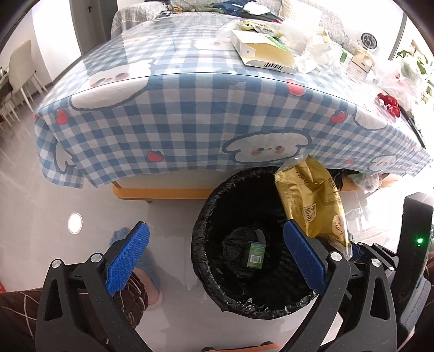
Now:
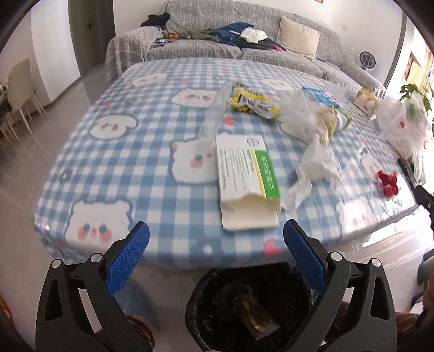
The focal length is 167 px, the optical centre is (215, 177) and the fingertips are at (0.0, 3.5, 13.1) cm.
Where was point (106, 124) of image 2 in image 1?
[127, 41]
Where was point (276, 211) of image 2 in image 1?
[291, 61]
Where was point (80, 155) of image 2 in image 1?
[102, 56]
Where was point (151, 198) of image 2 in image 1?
[175, 55]
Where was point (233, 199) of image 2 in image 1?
[252, 43]
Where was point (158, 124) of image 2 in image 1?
[178, 34]
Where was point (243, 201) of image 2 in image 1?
[261, 46]
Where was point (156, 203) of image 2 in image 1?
[179, 56]
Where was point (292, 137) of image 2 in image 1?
[294, 49]
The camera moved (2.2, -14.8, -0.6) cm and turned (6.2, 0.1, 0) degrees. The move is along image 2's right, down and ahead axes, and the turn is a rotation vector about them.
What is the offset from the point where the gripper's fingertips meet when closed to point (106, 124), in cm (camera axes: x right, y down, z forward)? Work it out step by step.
Match in image 1: (127, 41)
Lens distortion: too large to triangulate
Depth by eye ≈ 24.4 cm
Right of the camera ≈ -19.8 cm
Down from the camera ≈ -9.7 cm
Offset = (right, down, depth) − fingertips = (-19.8, -9.7, 24.4) − (0.0, 3.5, 13.1) = (-19.8, -13.2, 11.3) cm
Would closing now pinch that exact spot? no
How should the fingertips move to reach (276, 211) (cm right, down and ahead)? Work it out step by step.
Match in image 1: (291, 61)
Lens distortion: too large to triangulate
Depth by eye ≈ 15.7 cm
Right of the camera ≈ 6.1 cm
Down from the camera ≈ 3.3 cm
Offset = (right, down, depth) − fingertips = (6.1, 3.3, 15.7) − (0.0, 3.5, 13.1) = (6.1, -0.2, 2.6) cm
Would closing now pinch that exact spot? no
